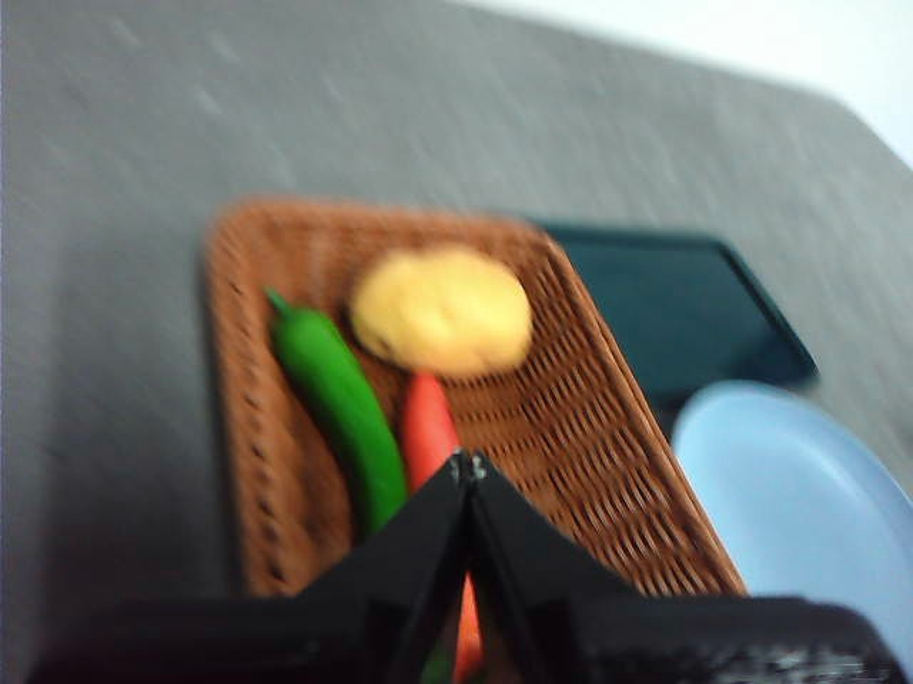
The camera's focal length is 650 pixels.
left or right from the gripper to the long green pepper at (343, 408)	Left
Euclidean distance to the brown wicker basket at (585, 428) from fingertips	0.213 meters
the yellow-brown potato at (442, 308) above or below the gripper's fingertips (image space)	Above
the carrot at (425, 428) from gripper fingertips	0.172 meters
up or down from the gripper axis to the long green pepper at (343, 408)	Down
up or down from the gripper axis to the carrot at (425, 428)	Down
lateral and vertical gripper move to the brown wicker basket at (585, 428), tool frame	Right: 0.059 meters and down: 0.084 meters
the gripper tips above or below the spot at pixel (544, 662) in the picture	Above
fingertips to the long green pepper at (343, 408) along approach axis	0.145 meters
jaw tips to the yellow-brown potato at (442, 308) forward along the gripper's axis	0.180 meters
